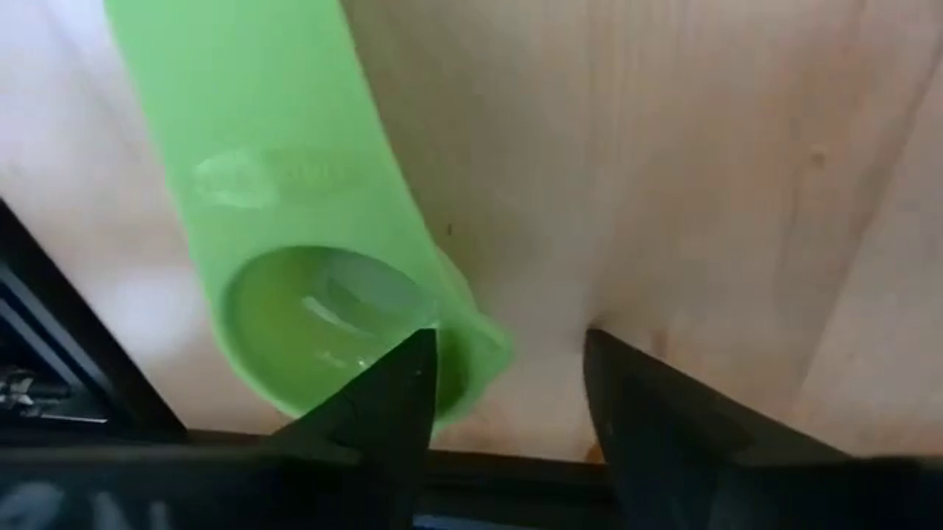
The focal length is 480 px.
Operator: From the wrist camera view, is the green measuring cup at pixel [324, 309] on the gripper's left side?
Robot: Yes.
